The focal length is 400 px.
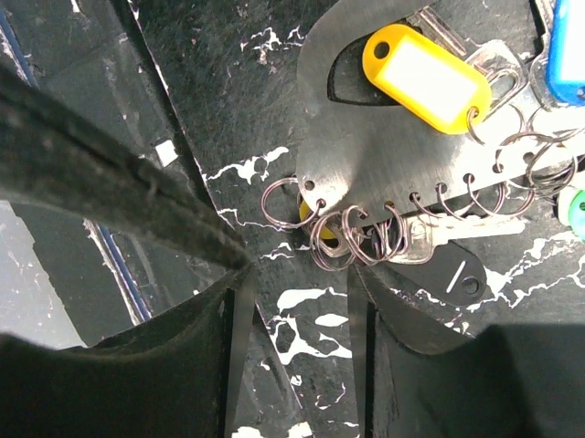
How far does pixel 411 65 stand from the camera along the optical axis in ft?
0.43

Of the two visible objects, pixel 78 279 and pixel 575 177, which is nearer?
pixel 575 177

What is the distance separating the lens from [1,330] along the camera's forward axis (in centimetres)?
27.9

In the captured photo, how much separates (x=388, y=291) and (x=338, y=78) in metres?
0.09

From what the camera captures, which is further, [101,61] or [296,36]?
[101,61]

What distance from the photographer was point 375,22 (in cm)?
14.0

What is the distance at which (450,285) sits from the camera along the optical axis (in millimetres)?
158

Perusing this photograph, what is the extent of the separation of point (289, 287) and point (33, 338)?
19.2 cm

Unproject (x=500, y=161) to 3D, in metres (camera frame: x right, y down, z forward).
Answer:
(0.072, -0.020, 0.132)

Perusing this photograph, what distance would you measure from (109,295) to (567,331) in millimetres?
236

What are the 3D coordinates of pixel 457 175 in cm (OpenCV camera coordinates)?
(5.9, -1.6, 13.8)

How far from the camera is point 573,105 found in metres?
0.12

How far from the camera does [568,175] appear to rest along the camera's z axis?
13.1 cm

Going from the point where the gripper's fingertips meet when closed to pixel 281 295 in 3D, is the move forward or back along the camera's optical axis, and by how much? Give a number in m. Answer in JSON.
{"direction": "forward", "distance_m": 0.041}

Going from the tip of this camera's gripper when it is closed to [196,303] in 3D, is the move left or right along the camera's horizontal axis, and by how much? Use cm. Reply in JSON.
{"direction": "left", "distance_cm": 2.7}

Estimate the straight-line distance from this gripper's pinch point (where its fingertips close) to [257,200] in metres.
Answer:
0.04

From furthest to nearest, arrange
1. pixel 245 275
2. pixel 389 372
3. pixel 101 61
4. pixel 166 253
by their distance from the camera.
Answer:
1. pixel 166 253
2. pixel 101 61
3. pixel 245 275
4. pixel 389 372

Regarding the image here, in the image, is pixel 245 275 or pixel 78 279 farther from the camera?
pixel 78 279

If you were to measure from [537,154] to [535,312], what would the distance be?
6.4 centimetres

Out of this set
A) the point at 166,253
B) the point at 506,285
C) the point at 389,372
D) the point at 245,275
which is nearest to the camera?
the point at 389,372

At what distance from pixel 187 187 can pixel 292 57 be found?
0.261 feet

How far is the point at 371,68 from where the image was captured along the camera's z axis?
14.0 cm

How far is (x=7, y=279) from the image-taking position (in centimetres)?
25.9

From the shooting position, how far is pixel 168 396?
0.06 m

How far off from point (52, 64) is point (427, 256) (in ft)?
0.65

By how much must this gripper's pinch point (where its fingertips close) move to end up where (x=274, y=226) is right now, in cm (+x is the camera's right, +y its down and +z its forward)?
(-1.0, -1.6, 3.1)

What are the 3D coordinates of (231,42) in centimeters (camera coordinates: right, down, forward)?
(-2.4, -7.1, 16.2)
